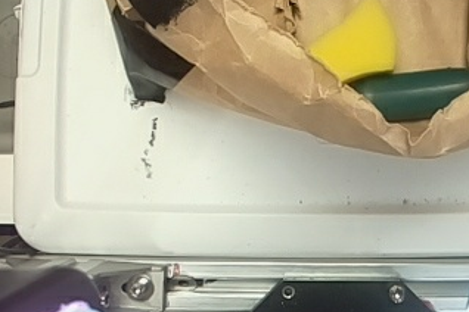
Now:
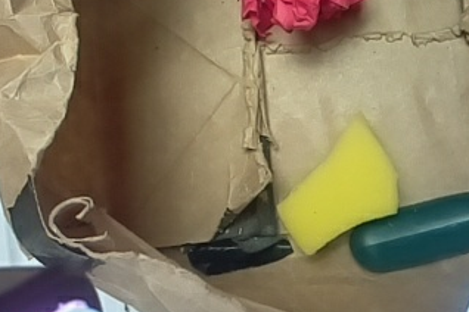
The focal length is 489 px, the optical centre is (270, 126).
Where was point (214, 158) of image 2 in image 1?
hidden
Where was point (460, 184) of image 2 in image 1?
[445, 64]
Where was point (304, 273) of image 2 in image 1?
hidden
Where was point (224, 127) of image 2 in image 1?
out of view
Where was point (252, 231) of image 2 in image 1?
hidden
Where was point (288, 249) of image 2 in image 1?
hidden
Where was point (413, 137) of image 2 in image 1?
[413, 24]
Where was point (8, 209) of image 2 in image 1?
out of view
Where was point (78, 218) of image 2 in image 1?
out of view
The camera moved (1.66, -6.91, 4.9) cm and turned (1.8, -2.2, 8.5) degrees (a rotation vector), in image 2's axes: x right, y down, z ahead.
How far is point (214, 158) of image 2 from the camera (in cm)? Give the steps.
Match in image 1: hidden, so can't triangulate
Depth by eye ≈ 24.1 cm
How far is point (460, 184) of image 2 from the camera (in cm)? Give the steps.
Match in image 1: (445, 64)
Lens distortion: small
With the camera's turn undone = (445, 64) rotated by (-1.8, 2.2, -8.5) degrees = (455, 52)
Shift in y = 52 − 184 = -132 px
Pixels from centre = 52 − 126 = -74 px
Depth = (focal length × move down − pixels from centre × move ahead) / shift = (489 × (-6.91) − (-74) × 4.9) / (-132) = (-3378.99 − (-362.6)) / (-132) = -3016.39 / (-132) = 22.9 cm
